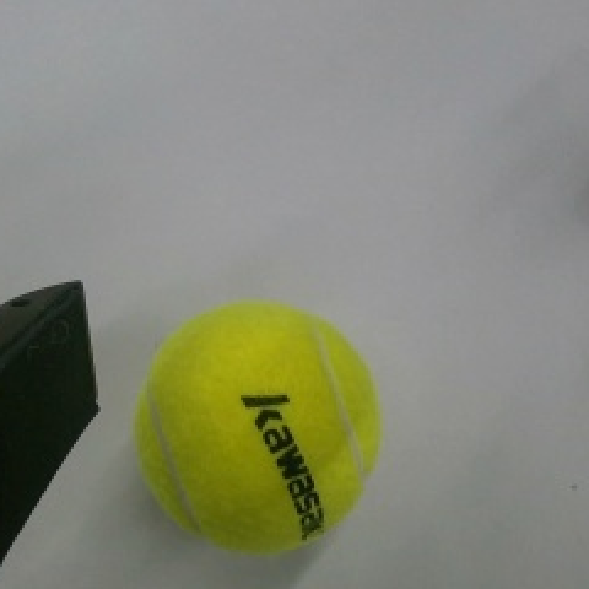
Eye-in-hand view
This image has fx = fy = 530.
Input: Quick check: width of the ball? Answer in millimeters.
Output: 59 millimetres.
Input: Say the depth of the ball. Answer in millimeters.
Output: 116 millimetres.
